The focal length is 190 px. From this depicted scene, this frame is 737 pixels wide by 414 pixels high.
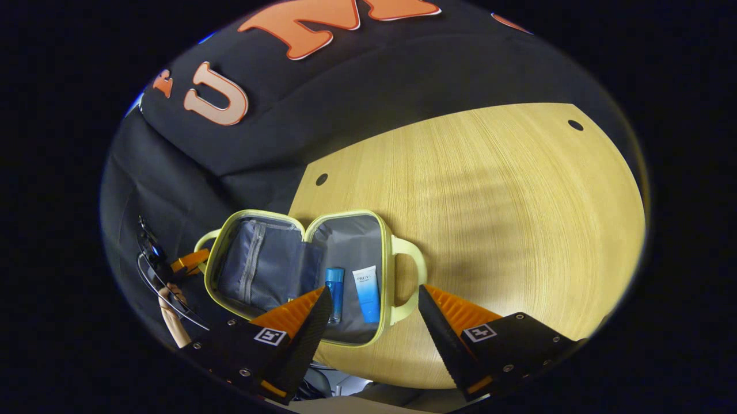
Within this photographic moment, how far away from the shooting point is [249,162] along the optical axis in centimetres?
66.0

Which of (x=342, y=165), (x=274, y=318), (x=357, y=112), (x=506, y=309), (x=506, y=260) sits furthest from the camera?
(x=342, y=165)

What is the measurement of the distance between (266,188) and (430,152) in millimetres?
747

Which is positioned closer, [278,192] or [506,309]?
[506,309]

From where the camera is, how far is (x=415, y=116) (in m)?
0.467

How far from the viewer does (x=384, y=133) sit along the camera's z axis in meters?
0.577

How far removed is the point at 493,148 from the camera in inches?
13.47

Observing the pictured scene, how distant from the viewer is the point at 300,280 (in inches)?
13.81

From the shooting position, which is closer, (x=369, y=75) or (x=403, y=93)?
(x=369, y=75)

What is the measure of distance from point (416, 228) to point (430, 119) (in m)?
0.404

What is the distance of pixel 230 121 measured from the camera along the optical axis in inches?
16.37

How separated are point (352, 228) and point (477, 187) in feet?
0.942

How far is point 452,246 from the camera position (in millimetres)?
306

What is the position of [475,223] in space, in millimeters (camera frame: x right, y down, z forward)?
(195, 23, 302)

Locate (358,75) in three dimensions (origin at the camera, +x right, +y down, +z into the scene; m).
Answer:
(-0.024, -0.376, 0.333)

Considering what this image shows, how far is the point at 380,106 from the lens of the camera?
0.438m

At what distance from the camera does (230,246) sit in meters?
0.393

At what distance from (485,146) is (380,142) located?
0.330 m

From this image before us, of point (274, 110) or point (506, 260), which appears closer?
point (506, 260)

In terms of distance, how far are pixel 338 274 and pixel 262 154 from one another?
0.606 metres

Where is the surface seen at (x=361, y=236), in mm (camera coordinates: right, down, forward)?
(-17, 59, 404)

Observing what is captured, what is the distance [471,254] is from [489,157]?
0.249 metres

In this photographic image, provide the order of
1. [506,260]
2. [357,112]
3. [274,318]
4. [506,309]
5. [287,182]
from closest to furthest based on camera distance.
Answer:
[274,318] < [506,309] < [506,260] < [357,112] < [287,182]
